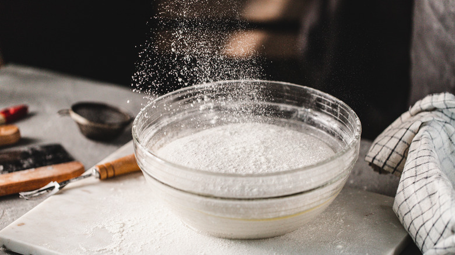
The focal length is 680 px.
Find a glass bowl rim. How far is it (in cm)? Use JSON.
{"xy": [249, 175], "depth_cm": 60.8}
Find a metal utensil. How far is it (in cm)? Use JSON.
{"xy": [93, 172], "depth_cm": 79.0}
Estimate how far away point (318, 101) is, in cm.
77.4
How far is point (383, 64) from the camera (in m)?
0.897
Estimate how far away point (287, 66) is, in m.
0.909
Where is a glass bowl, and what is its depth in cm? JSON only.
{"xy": [248, 190], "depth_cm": 62.0}
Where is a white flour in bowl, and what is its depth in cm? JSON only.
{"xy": [245, 149], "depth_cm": 69.6}
